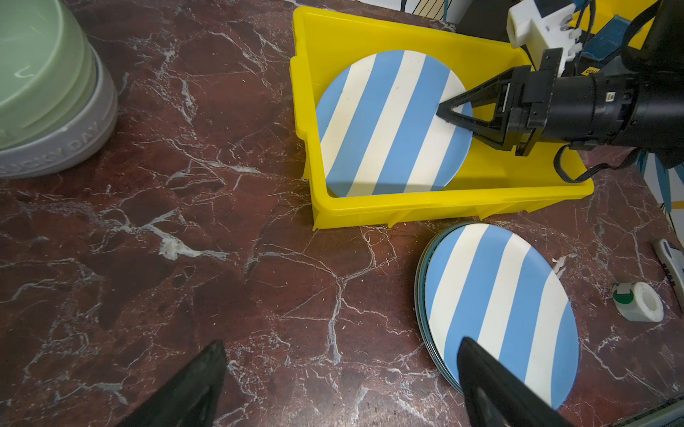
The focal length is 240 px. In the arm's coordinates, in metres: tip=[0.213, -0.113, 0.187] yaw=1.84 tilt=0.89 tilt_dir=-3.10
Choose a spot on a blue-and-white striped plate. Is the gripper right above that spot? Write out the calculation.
Blue-and-white striped plate: at (388, 125)
Going straight down, the gripper lands at: (292, 331)
Error right in the picture ~ 0.096 m
Error up in the picture ~ 0.218 m
Picture right, in the arm's axes = (cos(yaw), sin(yaw)) = (cos(1.84), sin(1.84)) = (-0.266, 0.964)
Picture up, in the arm's axes = (-sin(yaw), cos(yaw)) = (-0.964, -0.266)
Move = error right * picture right + error up * picture up = 0.096 * (-0.266, 0.964) + 0.218 * (-0.964, -0.266) = (-0.236, 0.035) m
Target = tip + move = (0.213, -0.113) + (-0.236, 0.035) = (-0.023, -0.078) m
Length of the move = sqrt((-0.236)**2 + 0.035**2) = 0.239 m
Lined up (within 0.02 m)? 0.239 >= 0.02, so no
